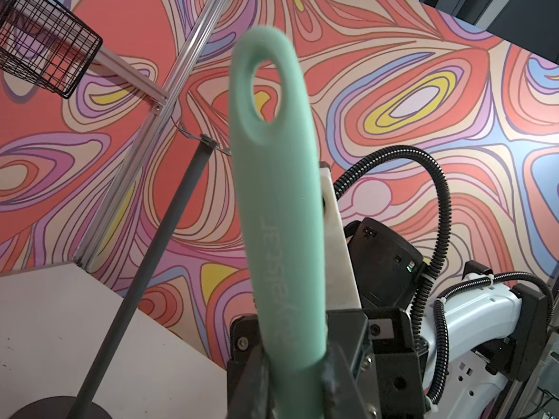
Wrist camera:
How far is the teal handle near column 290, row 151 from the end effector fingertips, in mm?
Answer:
64
